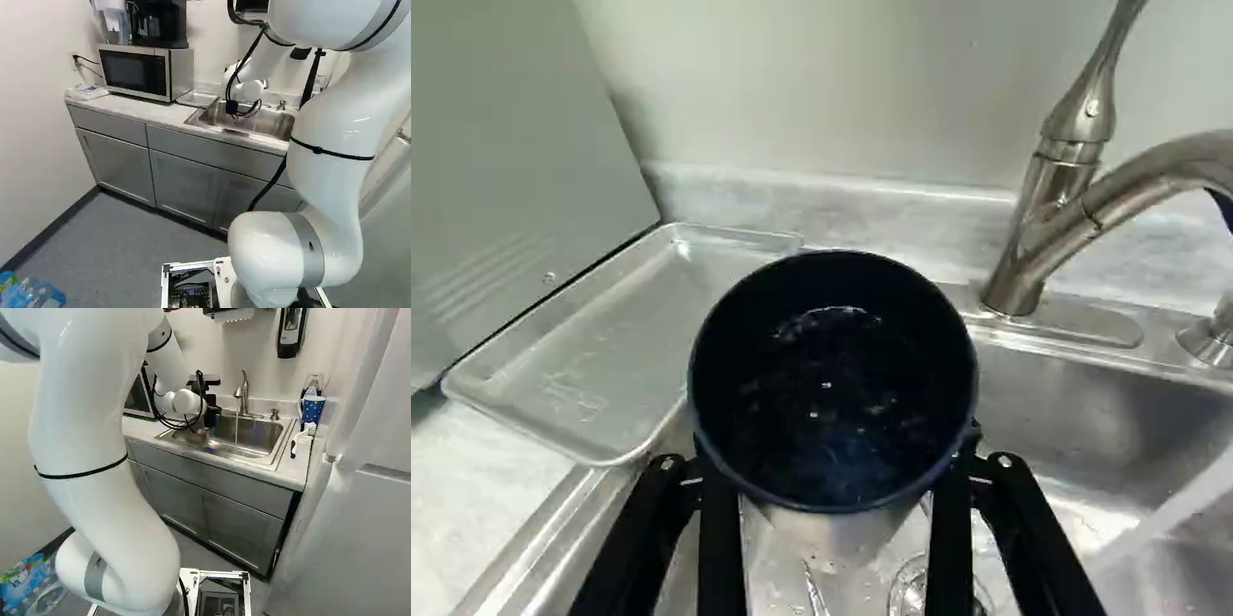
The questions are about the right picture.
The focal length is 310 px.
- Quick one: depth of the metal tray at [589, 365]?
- 12.1 inches
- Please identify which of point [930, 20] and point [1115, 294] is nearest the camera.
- Point [930, 20]
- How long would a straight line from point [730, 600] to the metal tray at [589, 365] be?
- 12.5 inches
